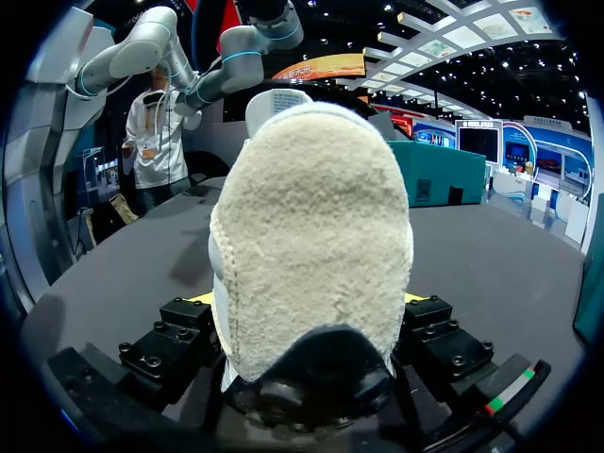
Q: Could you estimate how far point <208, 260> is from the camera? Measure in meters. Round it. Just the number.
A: 0.21
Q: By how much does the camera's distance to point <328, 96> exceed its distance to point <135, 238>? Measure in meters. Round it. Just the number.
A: 2.02
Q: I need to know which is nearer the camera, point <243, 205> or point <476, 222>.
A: point <243, 205>
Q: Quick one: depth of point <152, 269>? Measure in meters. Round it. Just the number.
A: 0.18
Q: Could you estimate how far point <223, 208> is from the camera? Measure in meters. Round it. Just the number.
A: 0.06
